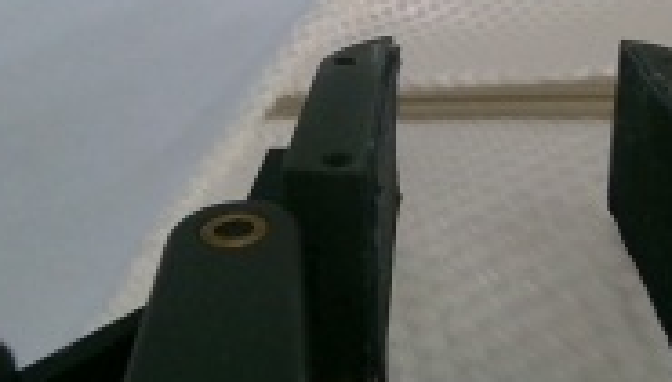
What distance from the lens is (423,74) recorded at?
187 mm

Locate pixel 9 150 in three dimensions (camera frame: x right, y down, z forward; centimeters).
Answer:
(-6.9, -0.9, 17.6)

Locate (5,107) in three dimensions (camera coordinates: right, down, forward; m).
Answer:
(-0.071, -0.019, 0.179)

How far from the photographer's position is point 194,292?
2.74 inches

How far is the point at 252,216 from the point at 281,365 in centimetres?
2.1

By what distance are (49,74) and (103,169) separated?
0.03 metres

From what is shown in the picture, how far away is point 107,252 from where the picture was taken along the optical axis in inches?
6.87

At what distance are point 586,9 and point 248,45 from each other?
9.1 cm

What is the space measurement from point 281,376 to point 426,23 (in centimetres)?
14.9

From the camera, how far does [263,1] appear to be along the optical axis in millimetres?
195

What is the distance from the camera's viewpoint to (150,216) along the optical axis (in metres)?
0.18

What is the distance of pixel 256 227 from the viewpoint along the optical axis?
0.255ft

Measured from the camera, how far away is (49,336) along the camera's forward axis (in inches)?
6.64

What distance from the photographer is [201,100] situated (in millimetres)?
187

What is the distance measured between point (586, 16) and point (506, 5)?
2.2 cm

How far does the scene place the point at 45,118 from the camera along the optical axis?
179 mm

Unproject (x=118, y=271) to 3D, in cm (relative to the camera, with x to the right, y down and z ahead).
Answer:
(-4.5, 1.6, 17.4)
